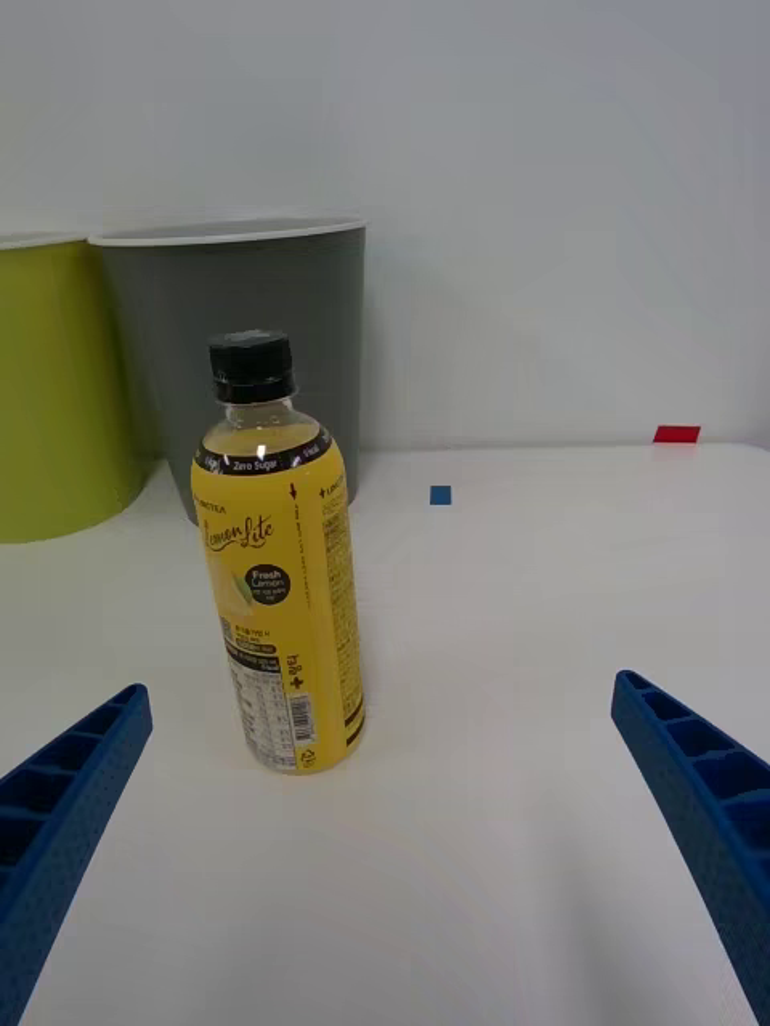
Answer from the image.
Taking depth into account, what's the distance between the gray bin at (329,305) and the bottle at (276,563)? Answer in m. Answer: 0.261 m
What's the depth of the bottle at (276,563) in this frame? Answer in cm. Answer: 24.5 cm
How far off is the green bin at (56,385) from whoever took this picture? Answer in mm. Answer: 477 mm
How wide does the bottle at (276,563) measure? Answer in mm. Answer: 59 mm
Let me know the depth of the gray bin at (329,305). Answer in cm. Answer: 44.5 cm
